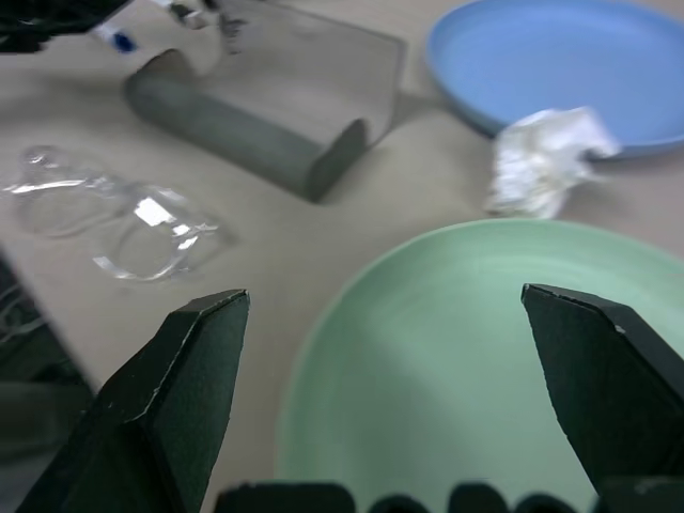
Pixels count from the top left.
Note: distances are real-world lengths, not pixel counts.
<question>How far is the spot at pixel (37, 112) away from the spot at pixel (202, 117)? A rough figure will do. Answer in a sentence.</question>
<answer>A string stretched from the spot at pixel (37, 112) to the spot at pixel (202, 117) would measure 144 mm.</answer>
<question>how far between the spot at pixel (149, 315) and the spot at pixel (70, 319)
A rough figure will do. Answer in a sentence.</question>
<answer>The distance of the spot at pixel (149, 315) from the spot at pixel (70, 319) is about 36 mm.</answer>
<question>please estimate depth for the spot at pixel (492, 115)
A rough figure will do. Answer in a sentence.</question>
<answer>The distance between the lens and the spot at pixel (492, 115) is 238 mm.</answer>
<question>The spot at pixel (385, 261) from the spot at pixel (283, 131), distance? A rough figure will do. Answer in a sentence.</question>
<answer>Measured in 3D, the distance from the spot at pixel (385, 261) to the spot at pixel (283, 131) is 96 mm.</answer>
